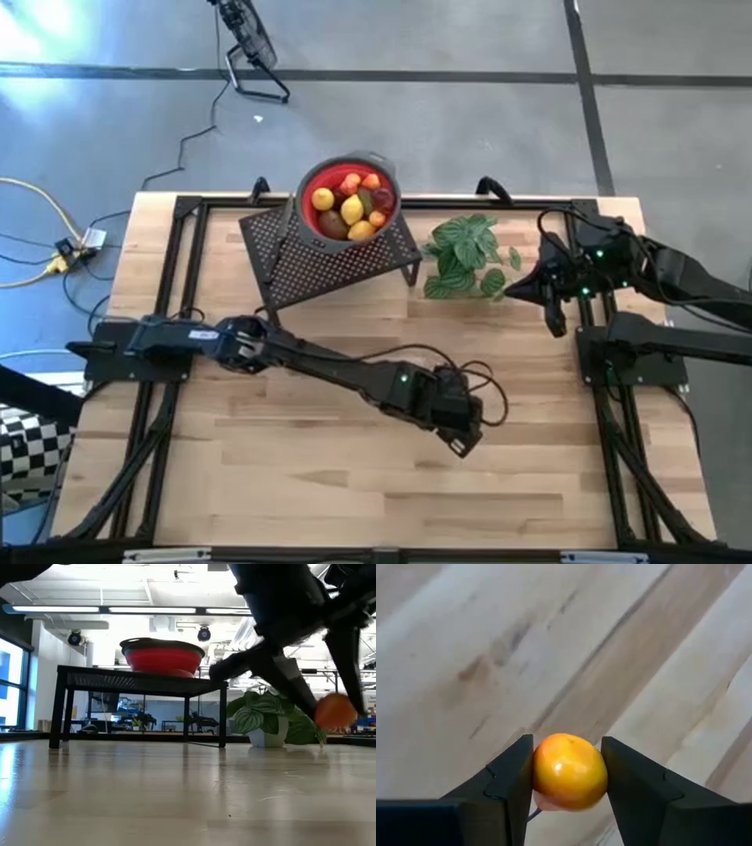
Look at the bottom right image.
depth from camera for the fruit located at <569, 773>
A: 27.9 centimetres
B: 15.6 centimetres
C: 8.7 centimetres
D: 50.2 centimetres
C

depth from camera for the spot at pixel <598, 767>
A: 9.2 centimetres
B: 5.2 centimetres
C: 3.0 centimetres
A

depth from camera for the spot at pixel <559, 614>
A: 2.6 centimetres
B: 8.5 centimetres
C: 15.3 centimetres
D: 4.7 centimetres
C

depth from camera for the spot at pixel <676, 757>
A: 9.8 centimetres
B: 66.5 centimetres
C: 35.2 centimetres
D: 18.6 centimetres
D

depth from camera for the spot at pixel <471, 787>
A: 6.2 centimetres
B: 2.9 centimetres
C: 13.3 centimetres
A

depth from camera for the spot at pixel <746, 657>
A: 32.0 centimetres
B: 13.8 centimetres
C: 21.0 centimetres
C

